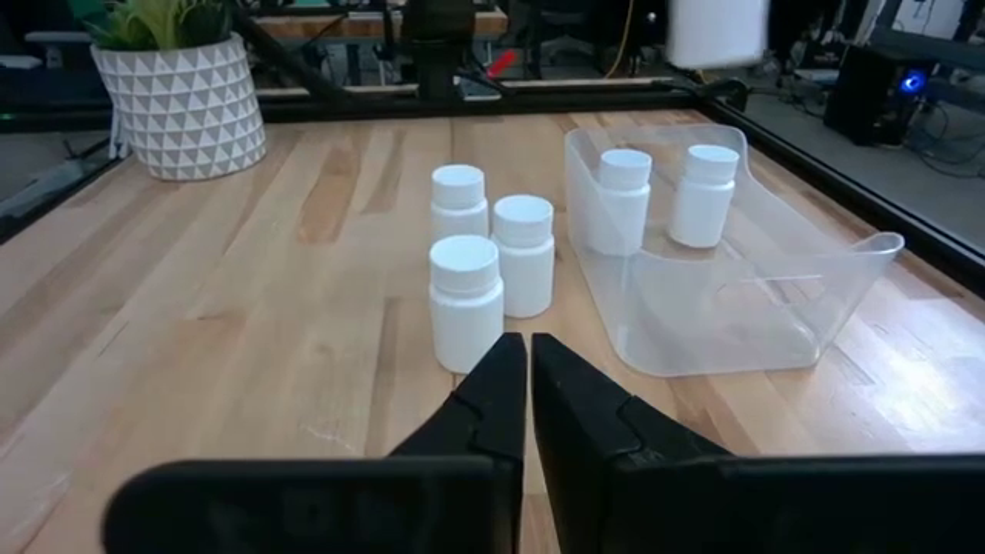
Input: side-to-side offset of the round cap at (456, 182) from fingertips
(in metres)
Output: left: 0.034
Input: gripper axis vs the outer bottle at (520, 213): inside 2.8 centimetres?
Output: yes
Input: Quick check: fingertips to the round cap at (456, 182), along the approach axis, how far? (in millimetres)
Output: 236
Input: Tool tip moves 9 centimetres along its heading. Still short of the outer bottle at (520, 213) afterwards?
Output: yes
